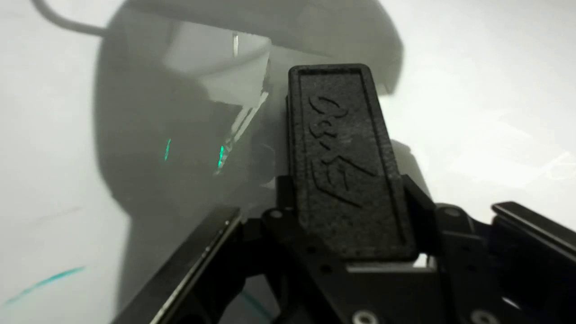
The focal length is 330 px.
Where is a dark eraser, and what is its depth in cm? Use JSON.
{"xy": [342, 126], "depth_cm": 16.2}
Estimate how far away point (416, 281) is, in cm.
9.1
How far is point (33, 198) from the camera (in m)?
0.161
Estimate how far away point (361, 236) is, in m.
0.134
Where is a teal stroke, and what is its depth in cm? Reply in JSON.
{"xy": [56, 277], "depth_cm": 14.6}
